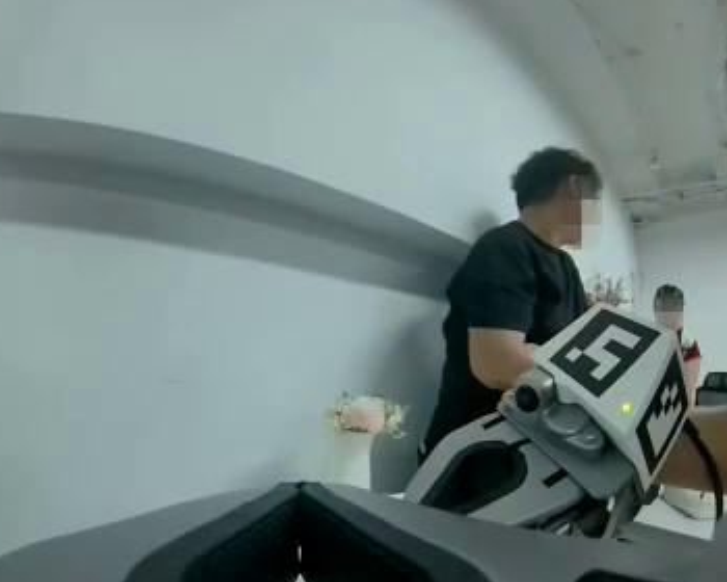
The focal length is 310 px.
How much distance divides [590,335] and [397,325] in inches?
28.93

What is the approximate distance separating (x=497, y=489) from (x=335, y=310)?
66.4cm

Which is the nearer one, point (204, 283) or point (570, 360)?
point (570, 360)

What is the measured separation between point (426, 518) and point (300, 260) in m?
0.716

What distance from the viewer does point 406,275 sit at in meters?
0.954

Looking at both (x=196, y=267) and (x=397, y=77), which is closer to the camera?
(x=196, y=267)

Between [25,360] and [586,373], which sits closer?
[586,373]

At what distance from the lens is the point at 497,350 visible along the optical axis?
2.123 ft

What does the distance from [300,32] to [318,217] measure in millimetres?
484

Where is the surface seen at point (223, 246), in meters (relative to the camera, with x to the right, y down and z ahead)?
(-0.305, -0.104, 0.648)

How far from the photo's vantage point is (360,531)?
0.067 m

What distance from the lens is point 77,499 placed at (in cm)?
40.9

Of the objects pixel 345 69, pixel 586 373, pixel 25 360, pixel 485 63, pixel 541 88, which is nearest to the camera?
pixel 586 373

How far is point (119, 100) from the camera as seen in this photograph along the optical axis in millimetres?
422

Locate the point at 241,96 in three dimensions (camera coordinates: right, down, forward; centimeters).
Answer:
(-23.0, -40.3, 56.2)

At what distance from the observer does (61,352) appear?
0.438 m

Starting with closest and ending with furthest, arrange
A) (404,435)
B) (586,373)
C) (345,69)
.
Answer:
(586,373) < (345,69) < (404,435)

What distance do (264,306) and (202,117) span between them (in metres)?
0.419

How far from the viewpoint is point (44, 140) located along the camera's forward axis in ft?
1.300

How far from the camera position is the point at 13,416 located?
1.182 feet

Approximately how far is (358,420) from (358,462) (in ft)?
0.329

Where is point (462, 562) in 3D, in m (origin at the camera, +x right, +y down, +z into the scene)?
(0.023, 0.054, 0.051)

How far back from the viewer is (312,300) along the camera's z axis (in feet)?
2.517
